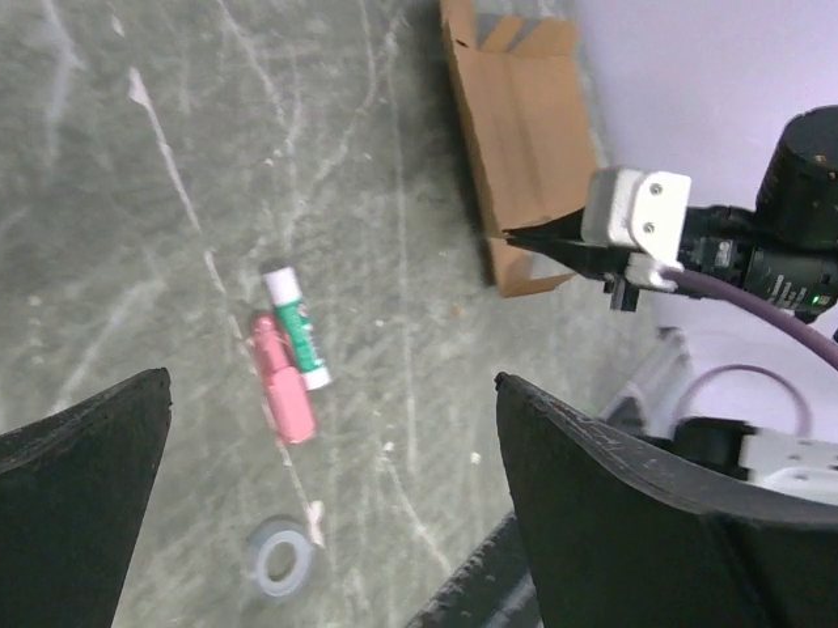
Input: Suppose the wrist-camera picture is spun 180 degrees. Of the tape roll at (x=279, y=533) or the green label at (x=295, y=319), which ends up closer to the image's top?
Output: the tape roll
Input: If the photo were flipped vertically, which side would the tape roll at (x=279, y=533) be on, left or right?
Output: left
Input: If paint floods the photo upward from the bottom, does the green glue stick at (x=283, y=288) stay clear of it longer than the tape roll at (x=279, y=533)?
Output: yes
Input: To put the tape roll at (x=279, y=533) dead centre, is aiming the camera a bit more to the right the correct fix?
Output: no
Input: If the green glue stick at (x=283, y=288) were dragged vertically to the bottom of the photo, would the bottom-left quarter contain it?
Output: yes
Input: Would the green glue stick at (x=283, y=288) be cut away before the middle if you cropped the photo bit by bit from its left side?
Output: yes
